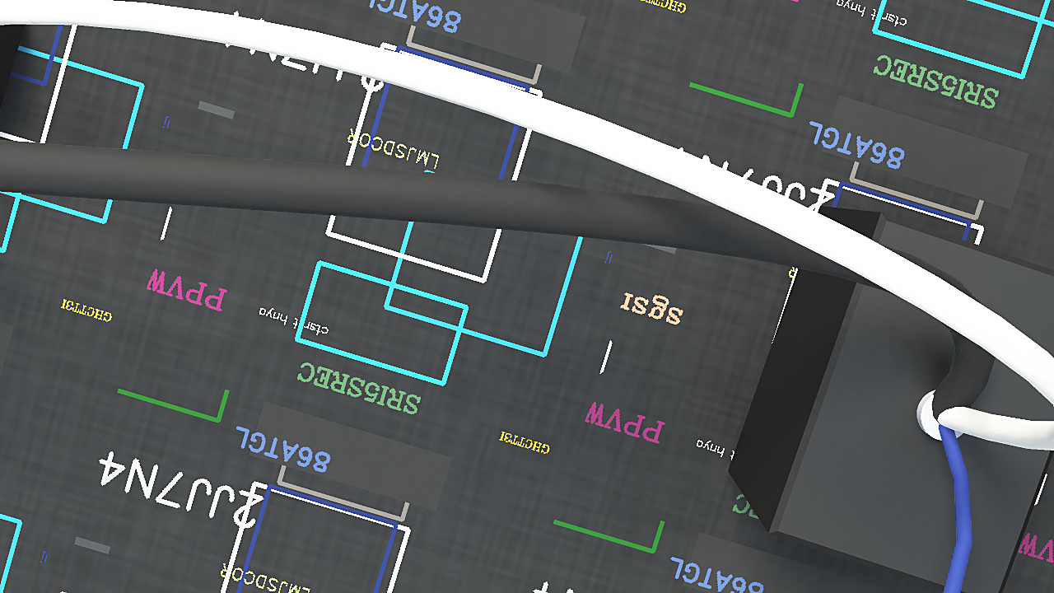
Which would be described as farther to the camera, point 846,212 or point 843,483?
point 846,212

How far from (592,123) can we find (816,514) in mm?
189

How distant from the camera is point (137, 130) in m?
0.552

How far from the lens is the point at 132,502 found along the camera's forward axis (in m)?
0.564

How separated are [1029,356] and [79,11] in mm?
267

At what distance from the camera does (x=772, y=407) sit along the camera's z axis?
0.517 metres

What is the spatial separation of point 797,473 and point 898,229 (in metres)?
0.082

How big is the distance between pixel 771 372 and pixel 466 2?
0.178 m

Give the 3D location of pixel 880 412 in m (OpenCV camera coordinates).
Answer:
(0.110, 0.036, 0.457)

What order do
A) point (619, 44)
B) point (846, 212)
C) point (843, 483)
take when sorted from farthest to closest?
point (619, 44) > point (846, 212) > point (843, 483)

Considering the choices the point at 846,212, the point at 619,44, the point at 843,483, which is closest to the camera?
the point at 843,483

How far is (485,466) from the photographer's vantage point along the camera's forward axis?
562mm

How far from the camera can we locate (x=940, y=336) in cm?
45.5

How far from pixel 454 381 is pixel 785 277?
131 millimetres

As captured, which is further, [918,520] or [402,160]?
[402,160]

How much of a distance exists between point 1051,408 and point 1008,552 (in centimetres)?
4.7

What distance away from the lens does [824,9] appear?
0.547 m

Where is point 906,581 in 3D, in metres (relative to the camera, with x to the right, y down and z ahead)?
(0.146, 0.110, 0.565)

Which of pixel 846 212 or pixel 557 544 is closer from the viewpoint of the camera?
pixel 846 212

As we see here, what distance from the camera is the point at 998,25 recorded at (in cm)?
54.7

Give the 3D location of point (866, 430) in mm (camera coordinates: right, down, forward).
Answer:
(106, 42, 458)

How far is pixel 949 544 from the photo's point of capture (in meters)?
0.461

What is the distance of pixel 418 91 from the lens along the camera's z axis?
1.131ft
